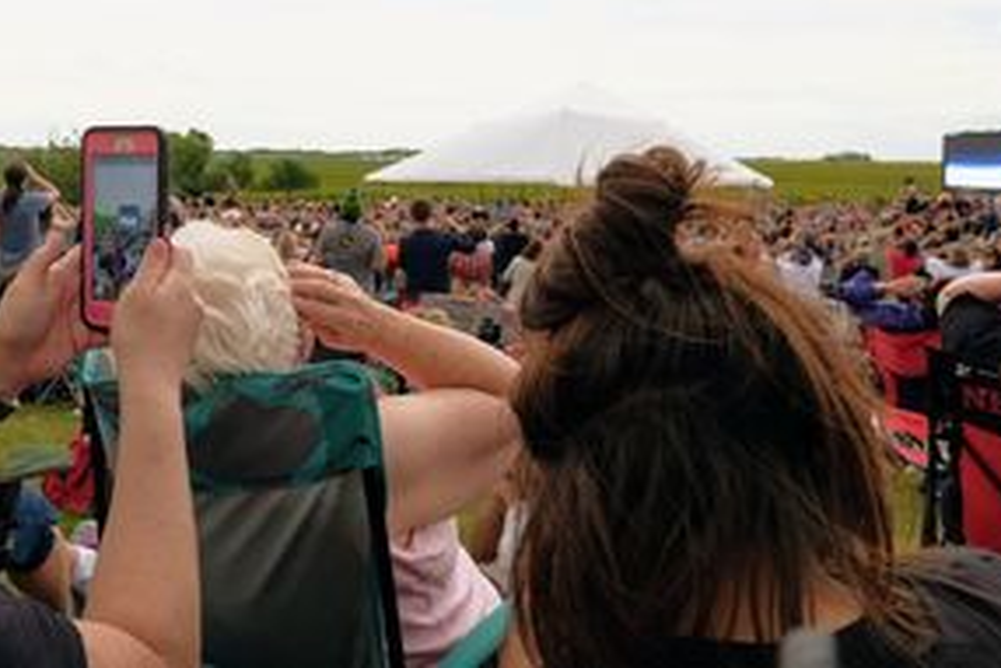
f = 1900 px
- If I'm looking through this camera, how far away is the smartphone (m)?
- 1.41 m
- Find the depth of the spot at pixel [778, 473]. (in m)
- 1.32 m
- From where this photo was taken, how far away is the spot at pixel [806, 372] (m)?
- 1.32 m
